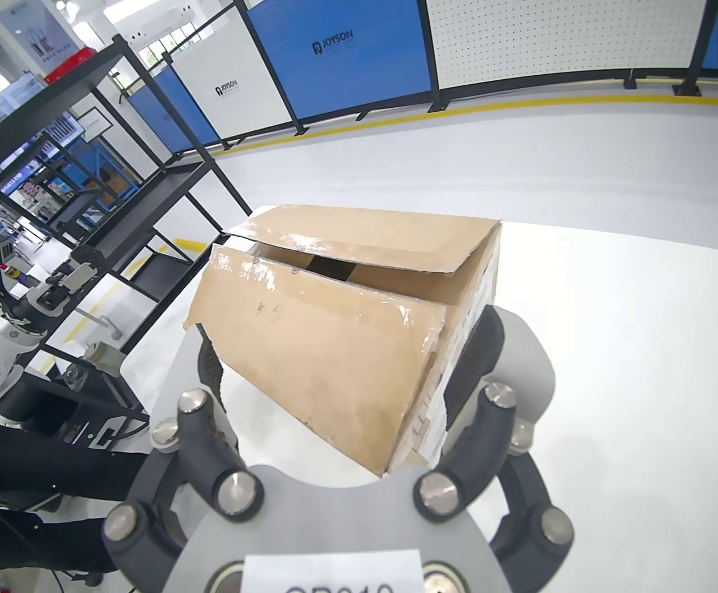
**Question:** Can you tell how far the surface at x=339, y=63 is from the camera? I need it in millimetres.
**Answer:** It's 2116 mm away.

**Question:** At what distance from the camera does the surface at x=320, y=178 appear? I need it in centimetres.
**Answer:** 206.9 cm, roughly.

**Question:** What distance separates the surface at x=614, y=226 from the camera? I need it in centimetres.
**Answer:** The camera is 100.3 cm from the surface at x=614, y=226.

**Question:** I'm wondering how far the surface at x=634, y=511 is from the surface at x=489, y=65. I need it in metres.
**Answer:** Best guess: 2.383 m.

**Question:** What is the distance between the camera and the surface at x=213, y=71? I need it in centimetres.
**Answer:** I'd say 261.5 cm.

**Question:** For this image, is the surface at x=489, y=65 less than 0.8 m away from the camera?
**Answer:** No.

